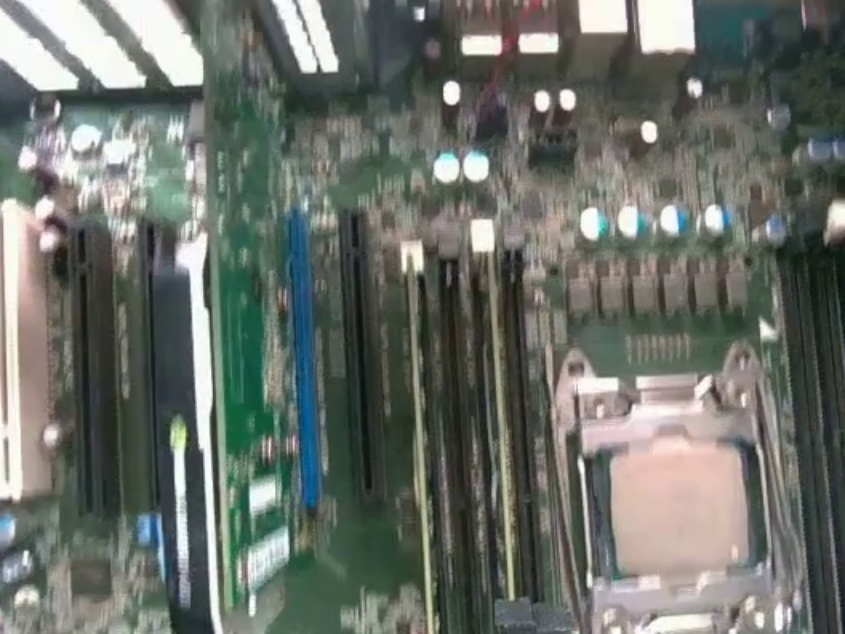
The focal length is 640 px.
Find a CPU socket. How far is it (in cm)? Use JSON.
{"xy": [674, 501], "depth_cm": 19.9}
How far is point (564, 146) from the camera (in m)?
0.20
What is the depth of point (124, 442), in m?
0.19
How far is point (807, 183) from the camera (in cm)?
21.6
